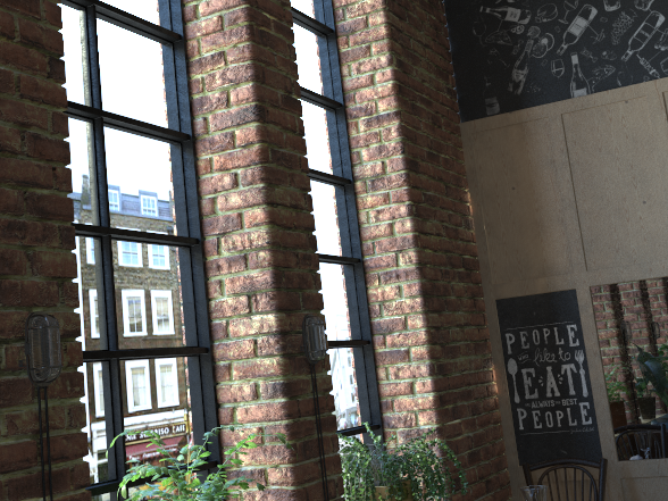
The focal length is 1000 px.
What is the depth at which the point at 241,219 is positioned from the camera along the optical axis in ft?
10.3

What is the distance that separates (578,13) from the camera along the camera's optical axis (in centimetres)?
474

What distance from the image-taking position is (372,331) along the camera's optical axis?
4230mm

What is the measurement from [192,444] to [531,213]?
232 centimetres

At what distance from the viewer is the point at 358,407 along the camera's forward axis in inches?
162

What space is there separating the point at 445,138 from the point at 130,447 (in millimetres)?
2470

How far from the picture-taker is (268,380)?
305 centimetres

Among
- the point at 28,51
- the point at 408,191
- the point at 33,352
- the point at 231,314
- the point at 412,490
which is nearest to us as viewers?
the point at 33,352

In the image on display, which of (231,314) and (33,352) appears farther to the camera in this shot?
(231,314)

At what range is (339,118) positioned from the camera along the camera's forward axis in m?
4.34

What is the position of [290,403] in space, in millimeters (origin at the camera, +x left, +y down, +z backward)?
(130, 455, -3024)

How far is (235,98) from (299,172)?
346 millimetres

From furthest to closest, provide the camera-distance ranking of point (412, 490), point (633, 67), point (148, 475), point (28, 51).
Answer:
point (633, 67) > point (412, 490) > point (148, 475) > point (28, 51)

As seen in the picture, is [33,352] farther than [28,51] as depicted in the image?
No

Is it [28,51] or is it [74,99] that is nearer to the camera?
[28,51]

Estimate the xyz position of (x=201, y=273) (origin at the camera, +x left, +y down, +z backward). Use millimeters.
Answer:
(418, 71, -3156)

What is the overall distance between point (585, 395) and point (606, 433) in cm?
18

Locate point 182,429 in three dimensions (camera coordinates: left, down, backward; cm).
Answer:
(45, 53, -301)

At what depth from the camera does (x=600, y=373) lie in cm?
459

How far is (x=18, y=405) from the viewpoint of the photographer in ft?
6.64

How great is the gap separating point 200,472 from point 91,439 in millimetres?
509

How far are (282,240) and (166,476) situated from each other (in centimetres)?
79

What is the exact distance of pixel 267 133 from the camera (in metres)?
3.15
